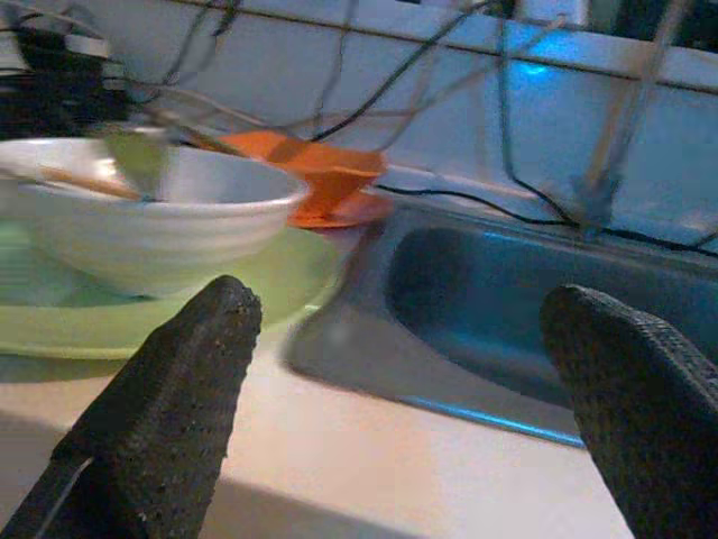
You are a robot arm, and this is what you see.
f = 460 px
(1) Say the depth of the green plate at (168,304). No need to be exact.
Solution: 9 inches.
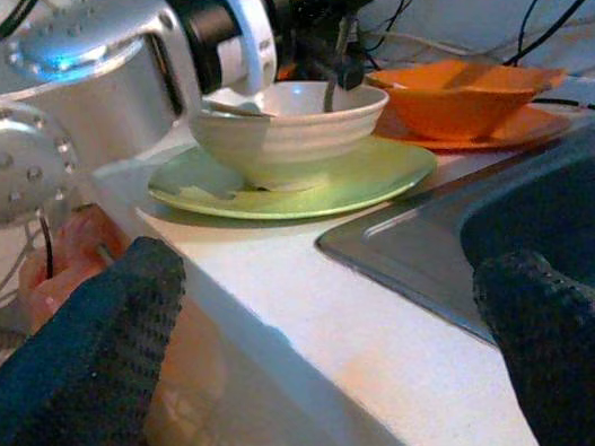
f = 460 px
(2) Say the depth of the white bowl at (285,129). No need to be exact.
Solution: 11 inches.
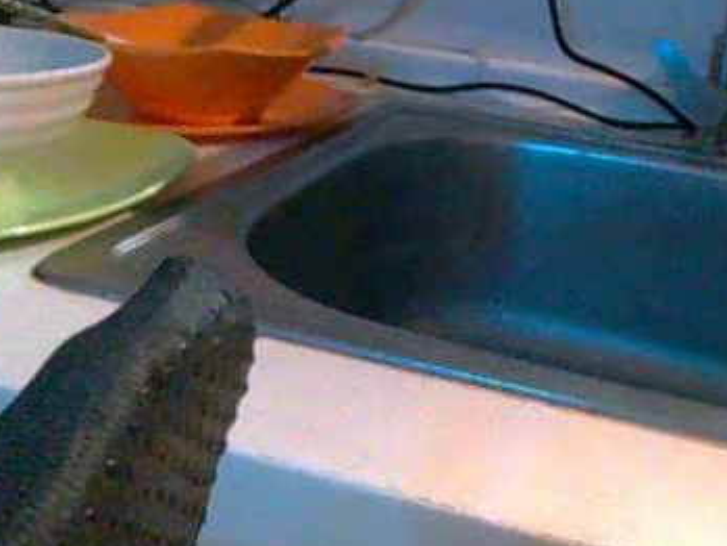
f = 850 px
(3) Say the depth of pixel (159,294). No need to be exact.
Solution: 3 inches.
